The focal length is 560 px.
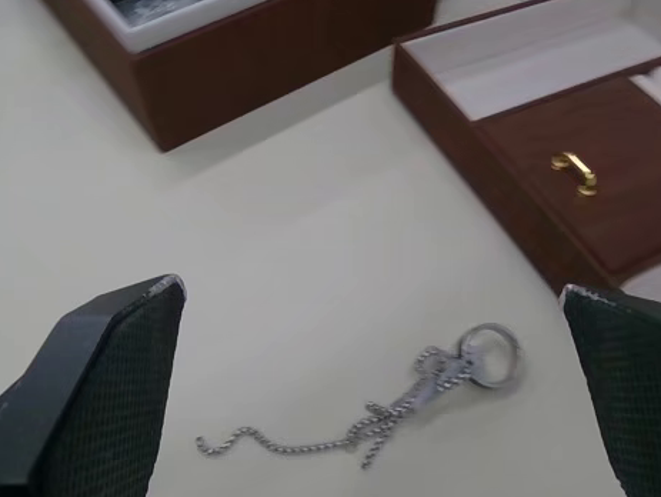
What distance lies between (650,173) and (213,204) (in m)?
0.17

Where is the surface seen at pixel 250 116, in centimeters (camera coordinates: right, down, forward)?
(-3.9, -6.3, 26.8)

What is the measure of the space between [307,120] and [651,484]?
0.22 metres

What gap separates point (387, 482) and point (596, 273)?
3.78 inches

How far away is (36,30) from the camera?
1.019 feet

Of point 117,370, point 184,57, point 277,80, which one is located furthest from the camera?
point 277,80

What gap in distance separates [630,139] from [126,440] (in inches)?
8.52

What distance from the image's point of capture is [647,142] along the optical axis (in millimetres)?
217

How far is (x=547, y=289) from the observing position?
0.688ft

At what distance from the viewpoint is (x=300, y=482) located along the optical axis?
0.561ft

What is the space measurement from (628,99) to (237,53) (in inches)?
6.63

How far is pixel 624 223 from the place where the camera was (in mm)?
192

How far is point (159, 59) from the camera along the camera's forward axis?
223 millimetres

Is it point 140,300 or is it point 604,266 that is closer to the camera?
point 140,300

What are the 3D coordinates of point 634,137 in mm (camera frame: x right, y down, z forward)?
(121, -44, 219)

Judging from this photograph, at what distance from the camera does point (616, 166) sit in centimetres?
20.9

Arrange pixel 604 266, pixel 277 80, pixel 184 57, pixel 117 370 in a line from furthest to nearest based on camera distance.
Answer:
pixel 277 80
pixel 184 57
pixel 604 266
pixel 117 370

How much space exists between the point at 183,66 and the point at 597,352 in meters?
0.20

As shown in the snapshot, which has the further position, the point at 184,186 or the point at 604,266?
the point at 184,186

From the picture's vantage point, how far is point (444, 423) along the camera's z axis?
0.18 meters

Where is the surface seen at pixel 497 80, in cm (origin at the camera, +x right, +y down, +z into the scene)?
(8.4, -8.4, 28.0)

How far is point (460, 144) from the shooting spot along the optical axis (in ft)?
0.77

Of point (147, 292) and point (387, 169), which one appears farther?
point (387, 169)
